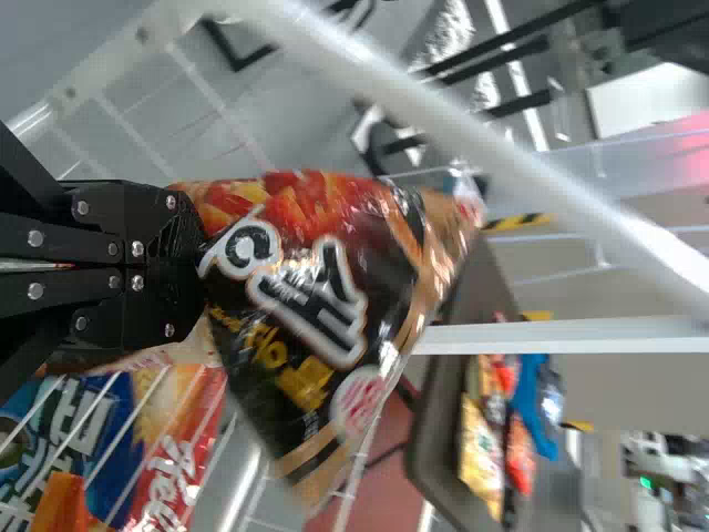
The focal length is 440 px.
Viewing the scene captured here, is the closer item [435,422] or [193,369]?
[193,369]

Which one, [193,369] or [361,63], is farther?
[193,369]

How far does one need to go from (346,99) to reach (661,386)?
1844 mm

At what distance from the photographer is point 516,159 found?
17.3 cm

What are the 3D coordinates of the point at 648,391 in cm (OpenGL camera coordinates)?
(111.2, -49.5, -166.3)

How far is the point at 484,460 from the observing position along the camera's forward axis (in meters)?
0.947

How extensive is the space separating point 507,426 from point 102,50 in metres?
1.235

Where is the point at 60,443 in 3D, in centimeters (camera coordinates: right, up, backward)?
(-18.7, -11.3, -27.0)

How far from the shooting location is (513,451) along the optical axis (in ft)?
3.805

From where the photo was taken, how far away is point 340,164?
2.084 meters

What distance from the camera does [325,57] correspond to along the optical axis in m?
0.168

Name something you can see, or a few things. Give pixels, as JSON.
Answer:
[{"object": "crumpled bag", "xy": [321, 288]}]

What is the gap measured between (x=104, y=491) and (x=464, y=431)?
796 millimetres

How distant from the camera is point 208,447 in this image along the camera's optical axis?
30.8 centimetres

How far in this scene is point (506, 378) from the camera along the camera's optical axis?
1.144 metres

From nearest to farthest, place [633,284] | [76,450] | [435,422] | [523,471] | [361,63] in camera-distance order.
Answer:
[361,63], [76,450], [435,422], [523,471], [633,284]

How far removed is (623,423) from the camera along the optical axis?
182.7 cm

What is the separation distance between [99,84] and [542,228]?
196.8 cm
